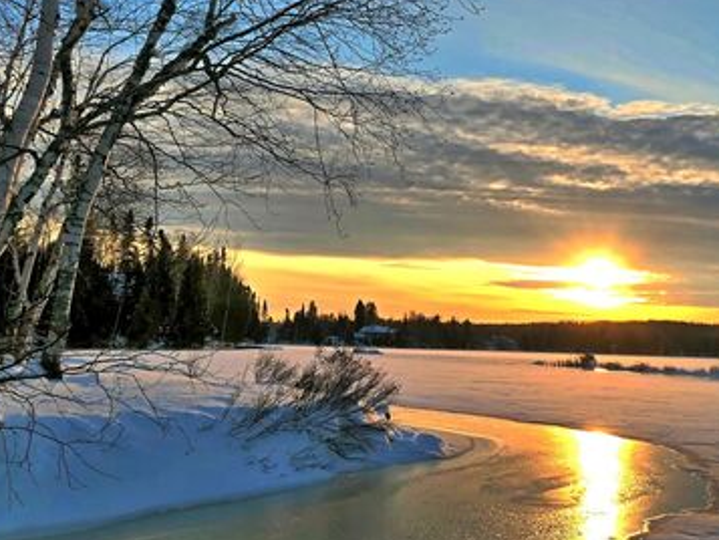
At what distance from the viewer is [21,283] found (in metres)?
12.2

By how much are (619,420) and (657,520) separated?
1063 cm

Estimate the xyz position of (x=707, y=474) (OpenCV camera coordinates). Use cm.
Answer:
(476, 279, 1082)

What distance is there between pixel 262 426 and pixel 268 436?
190 millimetres

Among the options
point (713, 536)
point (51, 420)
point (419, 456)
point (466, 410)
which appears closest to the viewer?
point (713, 536)

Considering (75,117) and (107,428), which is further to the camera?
(107,428)

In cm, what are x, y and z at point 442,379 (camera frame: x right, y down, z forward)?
(339, 449, 3319)

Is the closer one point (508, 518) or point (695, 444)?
point (508, 518)

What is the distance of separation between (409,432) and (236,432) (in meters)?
3.99

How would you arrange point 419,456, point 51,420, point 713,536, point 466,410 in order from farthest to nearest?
point 466,410 → point 419,456 → point 51,420 → point 713,536

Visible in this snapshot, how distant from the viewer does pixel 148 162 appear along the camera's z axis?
9420 millimetres

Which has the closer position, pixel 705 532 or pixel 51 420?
pixel 705 532

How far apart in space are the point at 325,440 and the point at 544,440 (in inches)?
193

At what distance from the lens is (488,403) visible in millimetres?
22194

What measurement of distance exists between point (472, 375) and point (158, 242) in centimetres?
2936

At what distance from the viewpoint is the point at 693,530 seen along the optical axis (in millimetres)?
7538

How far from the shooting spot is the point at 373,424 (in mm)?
13163

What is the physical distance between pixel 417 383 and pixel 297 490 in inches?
797

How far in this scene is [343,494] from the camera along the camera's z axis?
985cm

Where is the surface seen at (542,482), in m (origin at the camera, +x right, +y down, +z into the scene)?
(2.35, 2.73, 10.32)

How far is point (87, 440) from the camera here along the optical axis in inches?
346

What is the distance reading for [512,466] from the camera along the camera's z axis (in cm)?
1169

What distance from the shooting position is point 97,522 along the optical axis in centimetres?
795
